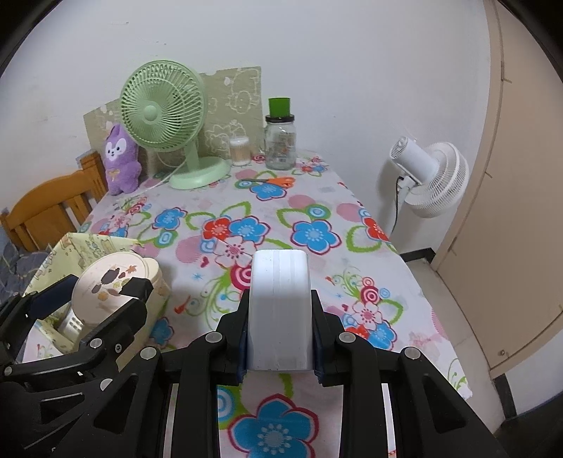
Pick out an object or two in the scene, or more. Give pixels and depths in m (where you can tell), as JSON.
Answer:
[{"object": "white rectangular block", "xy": [280, 310], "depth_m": 0.087}, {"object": "box", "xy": [84, 243]}, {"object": "floral tablecloth", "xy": [246, 225], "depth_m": 0.372}, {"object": "round case", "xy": [106, 285], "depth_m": 0.117}]

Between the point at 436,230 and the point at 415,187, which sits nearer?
the point at 415,187

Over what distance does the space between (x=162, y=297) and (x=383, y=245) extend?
0.338 metres

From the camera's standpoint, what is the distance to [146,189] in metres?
0.513

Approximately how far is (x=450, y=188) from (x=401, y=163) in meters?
0.177

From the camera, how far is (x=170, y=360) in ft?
0.215

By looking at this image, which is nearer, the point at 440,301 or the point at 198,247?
the point at 198,247

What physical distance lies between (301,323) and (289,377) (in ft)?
0.487

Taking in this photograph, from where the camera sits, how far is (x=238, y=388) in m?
0.180

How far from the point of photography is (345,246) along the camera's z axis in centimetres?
32.6

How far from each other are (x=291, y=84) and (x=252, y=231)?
1.538ft

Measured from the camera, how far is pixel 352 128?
0.620 metres

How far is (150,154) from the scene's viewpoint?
56.0 centimetres

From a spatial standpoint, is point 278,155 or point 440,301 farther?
point 440,301

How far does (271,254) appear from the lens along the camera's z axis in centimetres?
10.1

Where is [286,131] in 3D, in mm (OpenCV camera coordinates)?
(17, -264, 476)

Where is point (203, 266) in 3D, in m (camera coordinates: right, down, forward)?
(-0.112, 0.036, 0.304)

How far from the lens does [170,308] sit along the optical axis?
25.0cm
